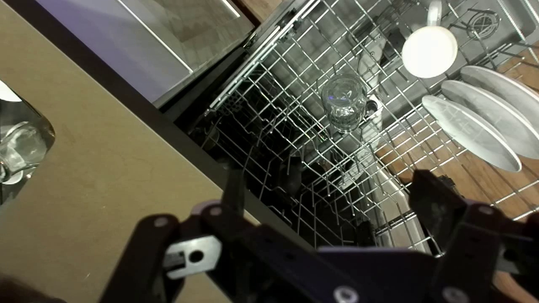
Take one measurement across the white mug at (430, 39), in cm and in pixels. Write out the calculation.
Physical size ~ 7.6 cm
Endpoints: (416, 30), (456, 57)
Size in pixels = sqrt((456 - 416)**2 + (57 - 30)**2) = 48 px
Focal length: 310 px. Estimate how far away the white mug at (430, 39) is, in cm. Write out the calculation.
Distance from the camera = focal length * physical size / size in pixels = 310 * 7.6 / 48 = 49.1 cm
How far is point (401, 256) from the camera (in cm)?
9.6
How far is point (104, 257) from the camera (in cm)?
48.5
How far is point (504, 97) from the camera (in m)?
0.47
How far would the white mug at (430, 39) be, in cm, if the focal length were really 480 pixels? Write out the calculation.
Distance from the camera = focal length * physical size / size in pixels = 480 * 7.6 / 48 = 76.0 cm
